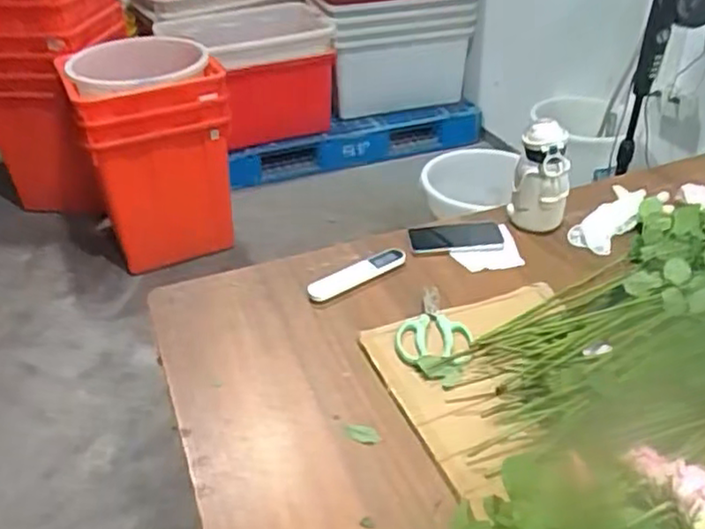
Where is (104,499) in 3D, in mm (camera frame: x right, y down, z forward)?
(-587, 555, 1599)

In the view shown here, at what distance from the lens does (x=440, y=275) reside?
1.12m

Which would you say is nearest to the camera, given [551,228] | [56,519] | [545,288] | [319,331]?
[319,331]

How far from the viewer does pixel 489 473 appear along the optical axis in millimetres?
765

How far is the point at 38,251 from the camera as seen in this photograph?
101.79 inches

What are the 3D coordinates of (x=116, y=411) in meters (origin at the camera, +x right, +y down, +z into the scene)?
(-0.646, 0.403, 1.844)

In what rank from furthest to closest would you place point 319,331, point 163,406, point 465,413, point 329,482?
point 163,406
point 319,331
point 465,413
point 329,482

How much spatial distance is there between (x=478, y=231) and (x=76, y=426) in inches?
49.90

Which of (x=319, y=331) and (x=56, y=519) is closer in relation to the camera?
(x=319, y=331)

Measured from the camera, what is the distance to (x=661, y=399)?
2.710 ft

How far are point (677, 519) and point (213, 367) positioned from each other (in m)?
0.59

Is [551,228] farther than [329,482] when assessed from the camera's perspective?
Yes

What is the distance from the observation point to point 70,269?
2439 millimetres

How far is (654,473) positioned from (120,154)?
1920 millimetres

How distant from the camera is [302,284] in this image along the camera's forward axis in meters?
1.06

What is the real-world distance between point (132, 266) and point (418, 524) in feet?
7.40

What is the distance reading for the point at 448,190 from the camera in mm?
2538

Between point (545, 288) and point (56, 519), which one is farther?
point (56, 519)

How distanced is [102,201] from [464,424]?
2.15 meters

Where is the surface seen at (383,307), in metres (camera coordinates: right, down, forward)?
(0.046, 0.065, 1.013)

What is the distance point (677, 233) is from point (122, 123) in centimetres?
171.6

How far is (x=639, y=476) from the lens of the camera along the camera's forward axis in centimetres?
66.7

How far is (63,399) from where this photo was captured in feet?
6.17
